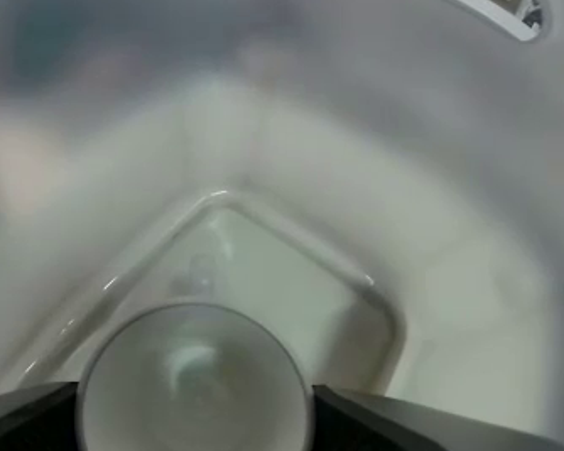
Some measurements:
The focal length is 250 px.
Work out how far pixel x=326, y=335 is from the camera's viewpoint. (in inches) Pixel x=326, y=335 sits about 7.7 inches away.
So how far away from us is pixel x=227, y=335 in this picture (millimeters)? It's 94 millimeters away.
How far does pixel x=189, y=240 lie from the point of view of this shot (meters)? Approximately 0.210 meters.
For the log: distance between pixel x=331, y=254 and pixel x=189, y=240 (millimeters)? It's about 123 millimeters.
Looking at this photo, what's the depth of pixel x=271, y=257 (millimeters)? 219 millimeters.
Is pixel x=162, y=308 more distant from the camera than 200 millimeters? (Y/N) N
